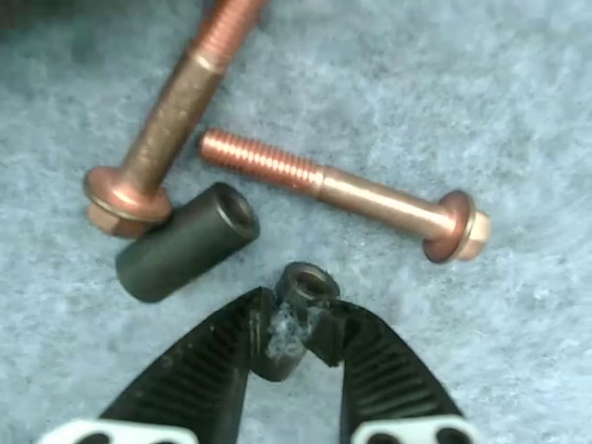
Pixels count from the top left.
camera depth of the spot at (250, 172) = 0.084 metres
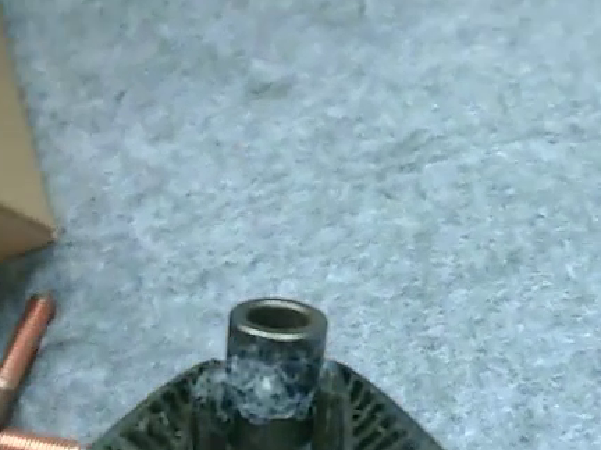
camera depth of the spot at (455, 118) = 0.214 metres
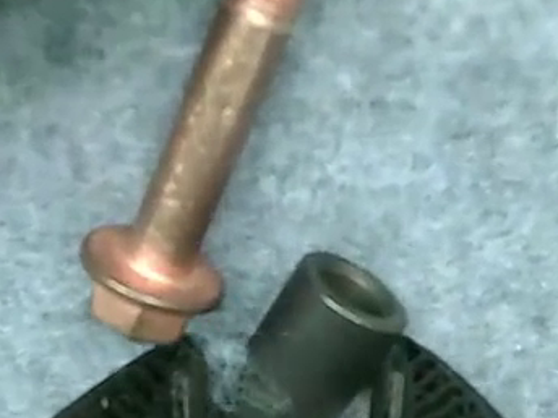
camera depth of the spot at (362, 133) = 0.101 metres
